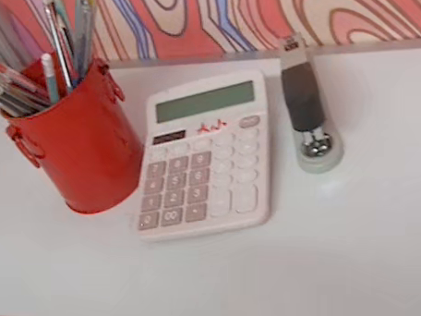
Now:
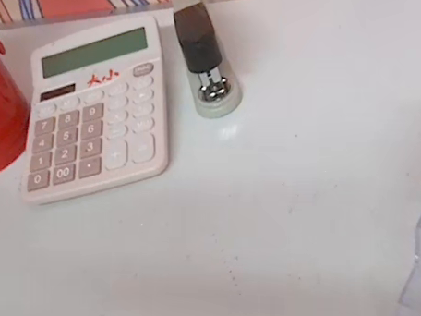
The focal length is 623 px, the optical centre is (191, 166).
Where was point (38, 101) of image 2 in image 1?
[151, 144]
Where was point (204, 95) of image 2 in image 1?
[307, 151]
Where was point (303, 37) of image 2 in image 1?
[407, 97]
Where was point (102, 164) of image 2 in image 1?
[207, 211]
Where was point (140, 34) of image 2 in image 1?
[248, 87]
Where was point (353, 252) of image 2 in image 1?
out of view
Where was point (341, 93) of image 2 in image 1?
out of view
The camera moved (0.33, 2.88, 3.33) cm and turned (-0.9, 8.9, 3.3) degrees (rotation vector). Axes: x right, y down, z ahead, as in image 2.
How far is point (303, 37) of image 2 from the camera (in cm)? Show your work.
In image 1: (407, 97)
Lens distortion: small, but non-square pixels can throw off triangulation
Depth by eye ≈ 51.0 cm
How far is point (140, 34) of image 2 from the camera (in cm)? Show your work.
In image 1: (248, 87)
Lens distortion: small, but non-square pixels can throw off triangulation
Depth by eye ≈ 52.2 cm
